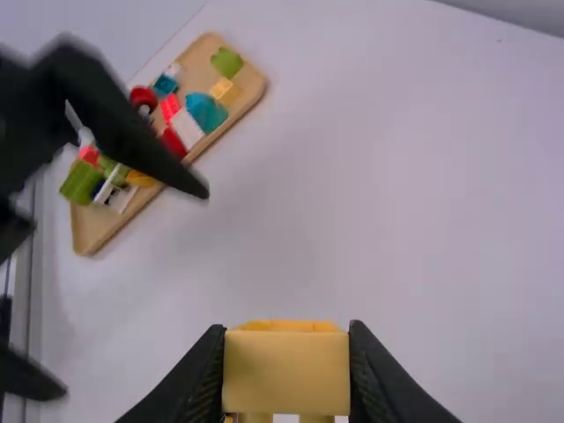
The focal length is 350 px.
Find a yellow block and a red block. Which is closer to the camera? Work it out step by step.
Yellow block: pixel (278, 370), depth: about 8.5 cm
Red block: pixel (169, 105), depth: about 56.1 cm
Comparison: 8.5 < 56.1
Answer: yellow block
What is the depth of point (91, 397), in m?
0.380
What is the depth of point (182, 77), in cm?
61.4
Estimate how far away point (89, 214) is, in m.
0.556
